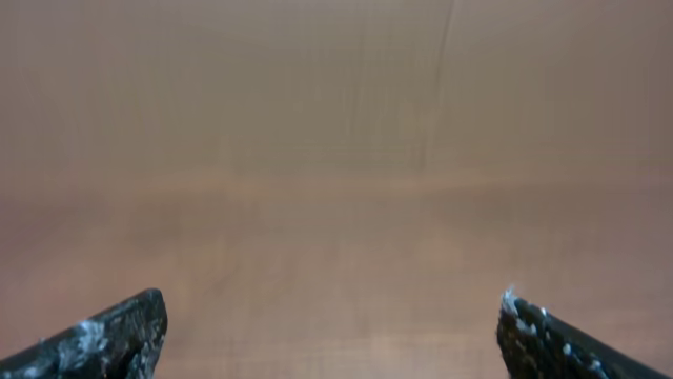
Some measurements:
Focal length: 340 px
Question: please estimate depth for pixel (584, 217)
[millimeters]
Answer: approximately 528mm

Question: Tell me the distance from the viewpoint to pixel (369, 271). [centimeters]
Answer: approximately 38.7cm

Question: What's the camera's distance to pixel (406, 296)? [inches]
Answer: approximately 14.0in

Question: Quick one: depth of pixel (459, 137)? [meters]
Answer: approximately 0.667m

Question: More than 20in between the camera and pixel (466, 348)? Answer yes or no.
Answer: no

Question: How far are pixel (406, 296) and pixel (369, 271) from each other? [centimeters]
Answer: approximately 5.1cm

